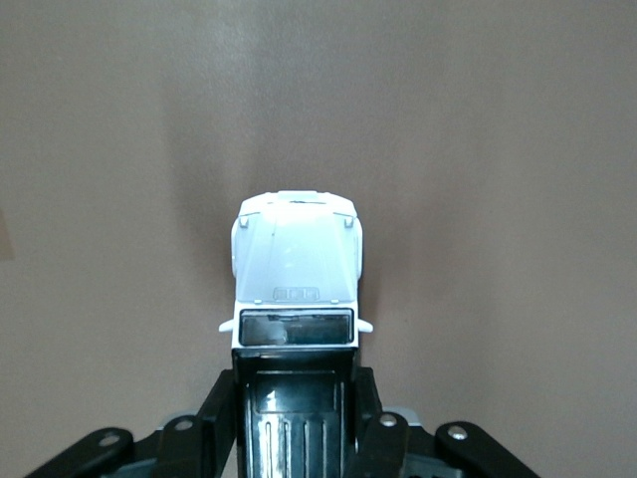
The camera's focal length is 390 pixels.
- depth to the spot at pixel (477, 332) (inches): 7.1
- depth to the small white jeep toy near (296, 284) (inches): 5.6
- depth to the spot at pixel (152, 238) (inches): 6.6
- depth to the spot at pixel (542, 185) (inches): 6.7
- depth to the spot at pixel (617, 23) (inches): 6.3
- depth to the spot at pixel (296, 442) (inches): 5.2
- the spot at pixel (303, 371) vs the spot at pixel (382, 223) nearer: spot at pixel (303, 371)
